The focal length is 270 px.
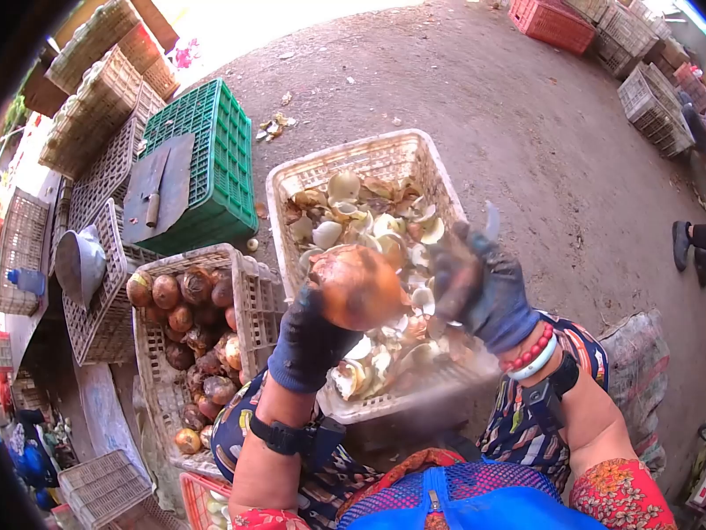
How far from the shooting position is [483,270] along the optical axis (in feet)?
0.942

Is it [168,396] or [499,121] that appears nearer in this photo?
[168,396]

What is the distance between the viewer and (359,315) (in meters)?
0.230

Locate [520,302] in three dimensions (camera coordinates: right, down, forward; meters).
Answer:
(0.171, 0.037, 0.239)

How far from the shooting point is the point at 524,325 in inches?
9.12

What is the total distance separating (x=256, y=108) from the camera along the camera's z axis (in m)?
0.930

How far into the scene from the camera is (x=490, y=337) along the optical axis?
0.831 ft

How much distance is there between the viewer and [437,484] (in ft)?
0.727

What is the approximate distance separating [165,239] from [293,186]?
40.8 centimetres

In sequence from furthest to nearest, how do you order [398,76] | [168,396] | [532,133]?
[398,76] → [532,133] → [168,396]

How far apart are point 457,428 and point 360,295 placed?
669 millimetres

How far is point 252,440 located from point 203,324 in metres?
0.437

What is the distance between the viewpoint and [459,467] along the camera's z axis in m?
0.249

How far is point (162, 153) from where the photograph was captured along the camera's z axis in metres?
0.610

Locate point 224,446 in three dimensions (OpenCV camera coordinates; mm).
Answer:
(-178, 231, 269)

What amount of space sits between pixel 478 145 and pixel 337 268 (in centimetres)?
84.9

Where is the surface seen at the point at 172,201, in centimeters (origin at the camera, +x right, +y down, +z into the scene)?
(-46.4, -16.7, 56.9)

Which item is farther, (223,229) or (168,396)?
(223,229)

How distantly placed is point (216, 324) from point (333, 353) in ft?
1.510

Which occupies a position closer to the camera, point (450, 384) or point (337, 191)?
point (450, 384)

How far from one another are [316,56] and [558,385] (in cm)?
139.3

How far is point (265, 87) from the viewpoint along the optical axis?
3.135 ft

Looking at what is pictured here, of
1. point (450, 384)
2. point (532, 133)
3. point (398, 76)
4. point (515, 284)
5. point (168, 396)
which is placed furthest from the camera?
point (398, 76)
